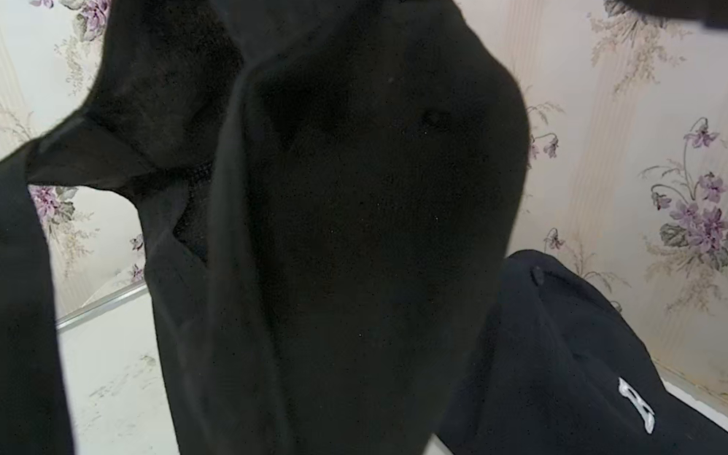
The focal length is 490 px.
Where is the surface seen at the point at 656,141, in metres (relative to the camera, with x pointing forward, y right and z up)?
(0.483, 0.271, 0.076)

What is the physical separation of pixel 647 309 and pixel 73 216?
2.051 feet

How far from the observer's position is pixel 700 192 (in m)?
0.472

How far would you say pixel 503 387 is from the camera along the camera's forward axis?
14.61 inches

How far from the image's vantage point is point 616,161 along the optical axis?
1.692ft

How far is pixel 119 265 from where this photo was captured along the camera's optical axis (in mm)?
575

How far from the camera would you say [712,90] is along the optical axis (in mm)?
439

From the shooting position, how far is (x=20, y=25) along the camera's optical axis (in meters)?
0.421

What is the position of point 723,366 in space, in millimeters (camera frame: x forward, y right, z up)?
(508, 346, -126)

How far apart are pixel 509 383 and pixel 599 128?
0.925ft

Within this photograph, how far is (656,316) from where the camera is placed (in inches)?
21.28

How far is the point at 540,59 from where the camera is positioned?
0.537 meters

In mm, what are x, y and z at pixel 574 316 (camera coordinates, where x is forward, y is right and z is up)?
(403, 164, -66)

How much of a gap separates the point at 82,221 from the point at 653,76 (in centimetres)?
59.2

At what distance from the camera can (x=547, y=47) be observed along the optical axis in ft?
1.723

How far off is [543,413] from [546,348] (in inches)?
1.68
